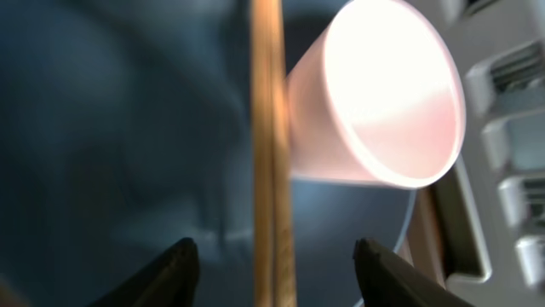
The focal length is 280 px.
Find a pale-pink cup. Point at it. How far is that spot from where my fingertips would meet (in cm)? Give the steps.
Where the fingertips would meet: pixel (271, 251), depth ≈ 9.5 cm
Pale-pink cup: pixel (377, 107), depth ≈ 14.3 cm
Ahead = object depth - fingertip depth = 14.3 - 9.5 = 4.8 cm
Right of the fingertips ≈ 5.4 cm
Down from the fingertips ≈ -5.8 cm
Distance = √(ahead² + right² + down²) = √(4.8² + 5.4² + (-5.8)²) = 9.3 cm
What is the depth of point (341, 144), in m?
0.097
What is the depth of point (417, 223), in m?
0.211
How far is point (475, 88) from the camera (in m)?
0.190
